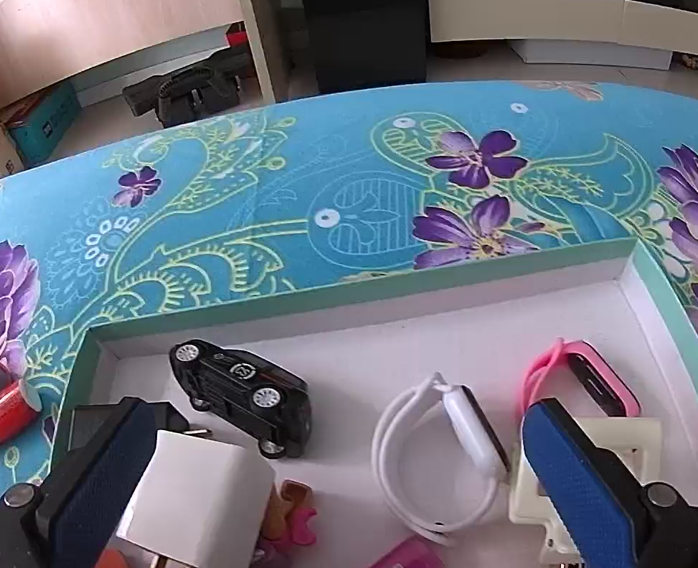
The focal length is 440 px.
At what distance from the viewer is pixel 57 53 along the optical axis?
1.111m

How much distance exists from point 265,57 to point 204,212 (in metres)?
0.729

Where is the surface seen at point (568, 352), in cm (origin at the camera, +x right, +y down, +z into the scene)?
(9.5, 3.0, 17.2)

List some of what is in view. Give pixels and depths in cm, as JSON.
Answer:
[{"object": "white charger cube", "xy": [194, 500], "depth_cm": 11.6}, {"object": "cream plate", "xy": [625, 442], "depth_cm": 11.7}, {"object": "pink watch", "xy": [582, 379], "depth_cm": 17.0}, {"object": "white box", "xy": [666, 299], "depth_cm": 17.2}, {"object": "white watch", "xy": [445, 451], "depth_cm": 17.2}, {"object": "black toy car", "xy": [242, 393], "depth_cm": 16.7}]

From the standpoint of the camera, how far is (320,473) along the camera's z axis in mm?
172

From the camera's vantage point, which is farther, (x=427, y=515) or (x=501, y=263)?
(x=501, y=263)

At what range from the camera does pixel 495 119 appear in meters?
0.298

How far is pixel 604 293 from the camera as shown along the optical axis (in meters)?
0.206

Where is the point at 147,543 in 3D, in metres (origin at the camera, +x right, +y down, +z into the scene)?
(-0.061, 0.080, 0.107)

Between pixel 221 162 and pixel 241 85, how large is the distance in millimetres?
1097

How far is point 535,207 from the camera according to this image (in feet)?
0.815

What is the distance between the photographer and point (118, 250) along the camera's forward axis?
269mm

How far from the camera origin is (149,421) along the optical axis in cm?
10.2

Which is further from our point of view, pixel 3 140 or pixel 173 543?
pixel 3 140

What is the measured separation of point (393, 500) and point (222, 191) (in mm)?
225

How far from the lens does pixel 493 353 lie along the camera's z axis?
0.196m

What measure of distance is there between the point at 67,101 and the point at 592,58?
194.4cm

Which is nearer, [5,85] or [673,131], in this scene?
[673,131]
